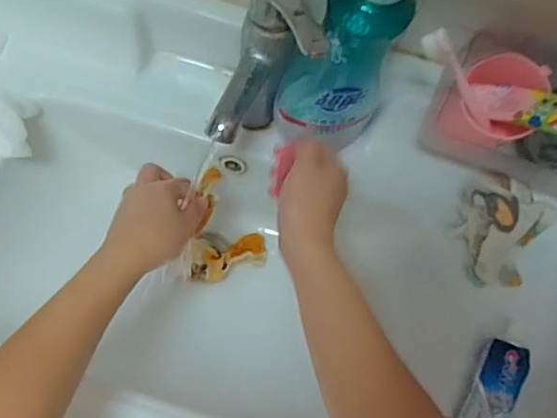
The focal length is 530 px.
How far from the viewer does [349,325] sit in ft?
1.36

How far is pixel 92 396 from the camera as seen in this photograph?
486 mm

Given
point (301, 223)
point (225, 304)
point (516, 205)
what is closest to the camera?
point (301, 223)

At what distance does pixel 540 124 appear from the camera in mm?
500

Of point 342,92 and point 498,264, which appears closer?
point 342,92

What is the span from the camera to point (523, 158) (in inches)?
23.30

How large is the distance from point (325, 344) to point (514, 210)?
27.1 centimetres

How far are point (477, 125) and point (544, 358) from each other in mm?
245

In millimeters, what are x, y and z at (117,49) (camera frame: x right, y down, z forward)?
(-186, -182, 609)

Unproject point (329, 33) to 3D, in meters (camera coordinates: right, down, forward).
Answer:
(0.038, -0.142, 0.463)

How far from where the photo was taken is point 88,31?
1.992ft

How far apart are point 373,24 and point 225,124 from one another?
0.468 feet

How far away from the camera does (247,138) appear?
2.060 feet

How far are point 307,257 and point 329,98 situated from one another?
0.16 meters

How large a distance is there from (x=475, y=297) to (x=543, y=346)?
0.08m

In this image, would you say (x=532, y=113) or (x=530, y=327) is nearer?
(x=532, y=113)

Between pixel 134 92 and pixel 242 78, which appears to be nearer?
pixel 242 78

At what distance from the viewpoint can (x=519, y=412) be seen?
0.55 metres

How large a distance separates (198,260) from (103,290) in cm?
29.8

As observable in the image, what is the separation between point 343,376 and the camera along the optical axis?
40.2cm

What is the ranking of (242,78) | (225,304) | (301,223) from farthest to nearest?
(225,304) → (242,78) → (301,223)

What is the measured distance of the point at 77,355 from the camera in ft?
1.17

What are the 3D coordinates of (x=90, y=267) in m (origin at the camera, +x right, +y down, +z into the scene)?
(-0.144, 0.045, 0.388)
